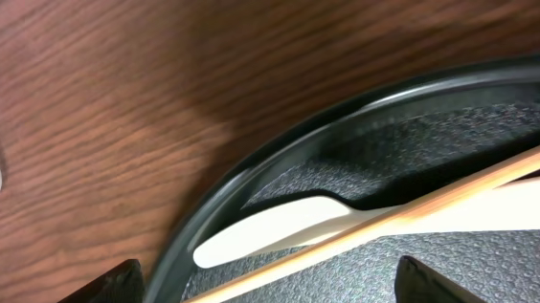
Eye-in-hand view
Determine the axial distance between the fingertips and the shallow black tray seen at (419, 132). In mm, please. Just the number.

52

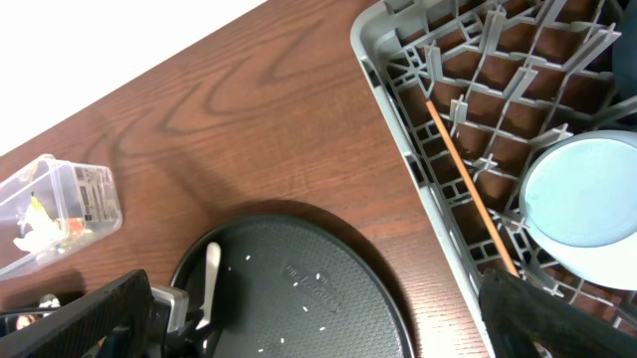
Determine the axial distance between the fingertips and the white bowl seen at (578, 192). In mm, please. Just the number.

133

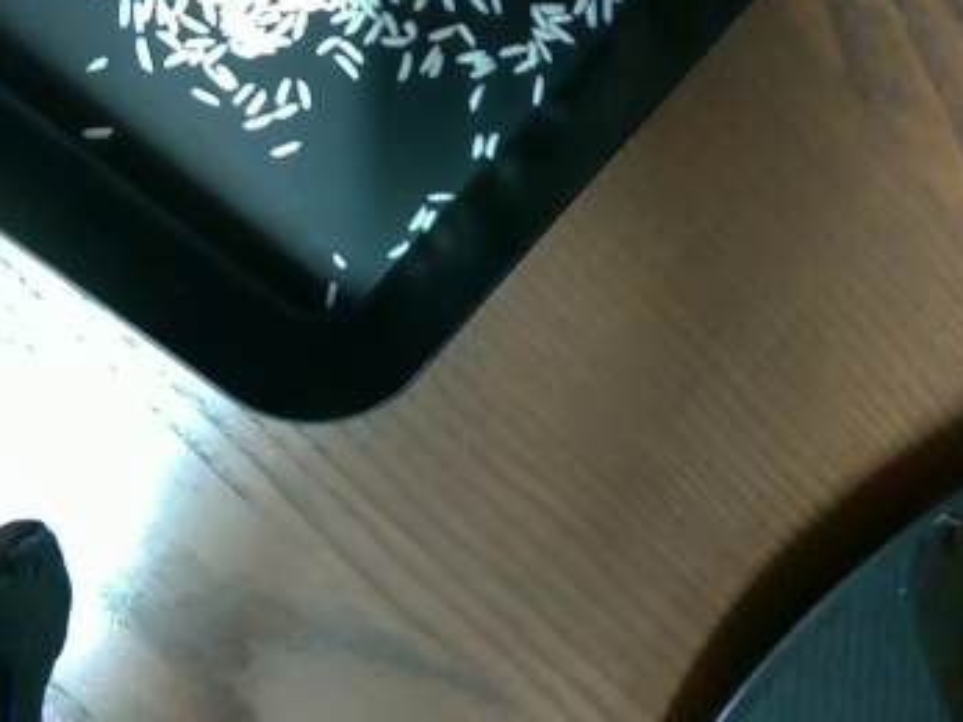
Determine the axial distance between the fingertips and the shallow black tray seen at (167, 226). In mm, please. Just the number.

112

